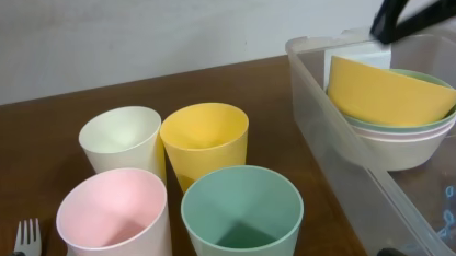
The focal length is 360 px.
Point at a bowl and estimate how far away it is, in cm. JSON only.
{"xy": [388, 99], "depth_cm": 30.0}
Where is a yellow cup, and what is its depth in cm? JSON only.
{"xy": [206, 128], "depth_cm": 34.6}
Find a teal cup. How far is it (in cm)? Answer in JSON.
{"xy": [242, 201], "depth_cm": 26.8}
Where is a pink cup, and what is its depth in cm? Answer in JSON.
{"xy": [113, 229], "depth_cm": 28.7}
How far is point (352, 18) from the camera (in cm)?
61.0
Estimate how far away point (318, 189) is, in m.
0.346
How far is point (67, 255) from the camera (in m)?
0.306
